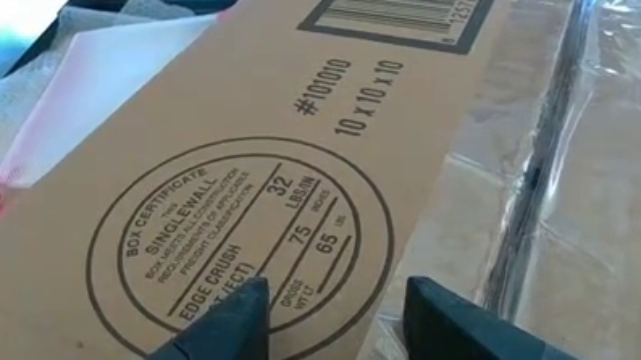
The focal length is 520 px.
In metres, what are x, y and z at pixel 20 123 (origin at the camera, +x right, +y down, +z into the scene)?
(-0.359, -0.068, 0.601)

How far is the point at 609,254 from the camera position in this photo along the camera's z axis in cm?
14.2

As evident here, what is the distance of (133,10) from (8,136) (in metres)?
0.303

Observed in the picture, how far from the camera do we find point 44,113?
61.6 cm

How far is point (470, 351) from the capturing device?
74 millimetres

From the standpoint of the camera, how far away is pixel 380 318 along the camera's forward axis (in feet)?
0.379

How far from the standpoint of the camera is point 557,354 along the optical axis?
0.074 meters

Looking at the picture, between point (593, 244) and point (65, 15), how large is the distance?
813 mm

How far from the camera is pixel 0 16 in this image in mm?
2655

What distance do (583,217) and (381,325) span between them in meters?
0.072

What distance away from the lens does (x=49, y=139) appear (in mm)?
583

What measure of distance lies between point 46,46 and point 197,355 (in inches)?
32.33

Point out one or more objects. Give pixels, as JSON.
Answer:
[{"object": "round printed stamp", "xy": [241, 252]}]

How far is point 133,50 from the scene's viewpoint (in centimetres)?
71.5

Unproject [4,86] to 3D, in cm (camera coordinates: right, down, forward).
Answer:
(-40.4, -12.0, 64.2)
